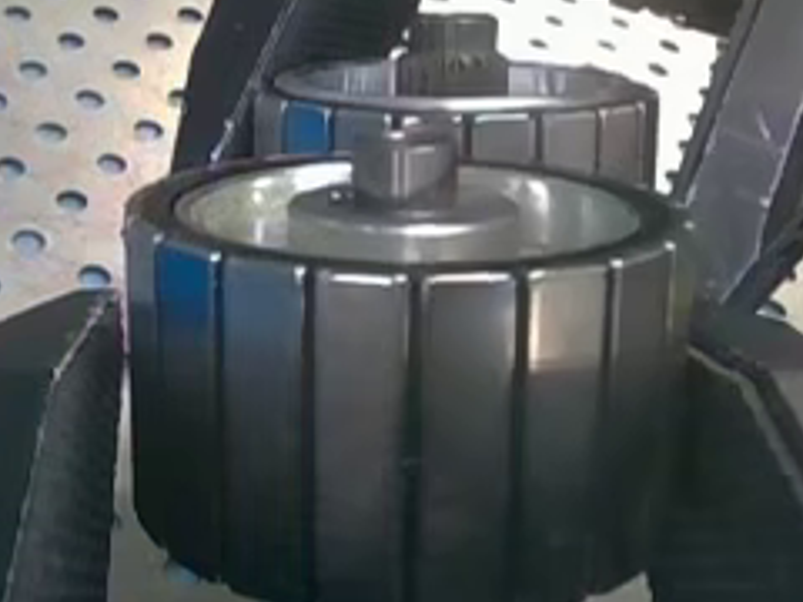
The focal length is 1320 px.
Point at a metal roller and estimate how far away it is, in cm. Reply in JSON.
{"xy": [409, 349], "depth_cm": 8.5}
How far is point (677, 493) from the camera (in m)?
0.094
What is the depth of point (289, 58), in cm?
13.4
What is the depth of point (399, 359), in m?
0.086
